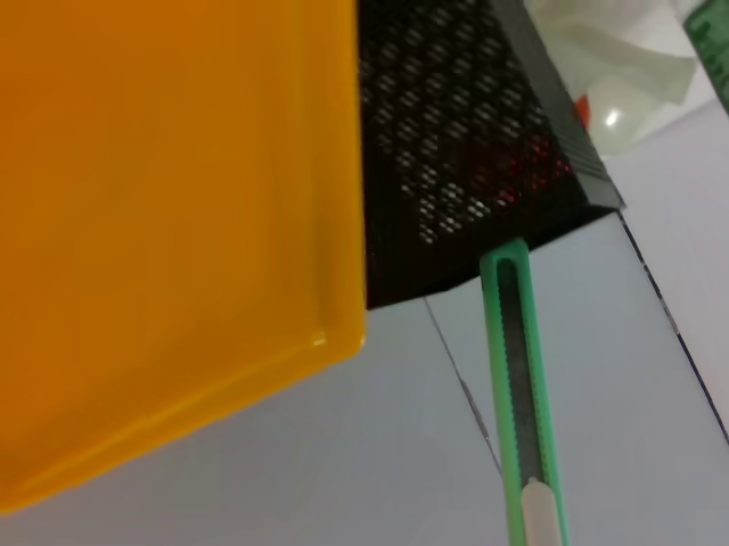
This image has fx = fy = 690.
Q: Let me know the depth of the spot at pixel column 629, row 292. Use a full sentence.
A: From the lens, the spot at pixel column 629, row 292 is about 79.8 centimetres away.
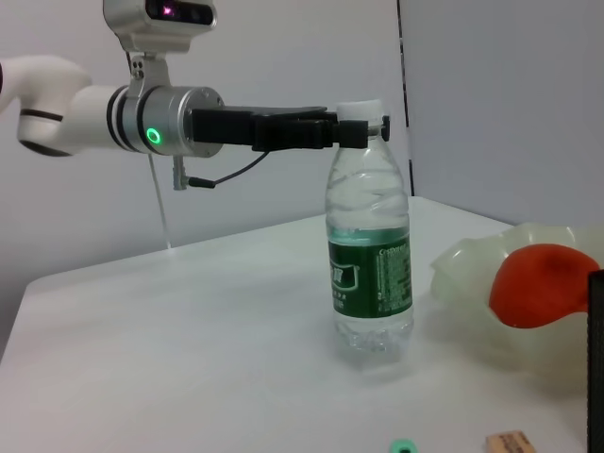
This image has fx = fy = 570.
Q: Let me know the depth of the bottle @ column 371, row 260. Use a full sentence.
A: From the lens, the bottle @ column 371, row 260 is about 40.0 centimetres away.
